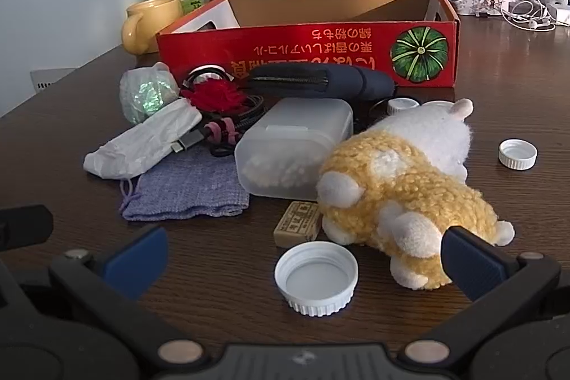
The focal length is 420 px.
Q: If the image is read out row by row starting from the top, is the plush toy reached after the yellow mug?
A: Yes.
Q: Suppose the yellow mug is pushed on its left side, camera view. Does it slide toward the white lid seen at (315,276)?
A: Yes.
Q: If I tell a helper to swap the plush toy with the white cap seen at (516,154), in which direction would they carry the white cap seen at (516,154) across the image, right or left?
A: Left.
Q: If I tell someone standing where the camera is to look right of the plush toy to find the white cap seen at (516,154), is that correct advice?
A: Yes.
Q: If I poke the yellow mug on its left side, will it slide toward the centre of the photo?
A: Yes.
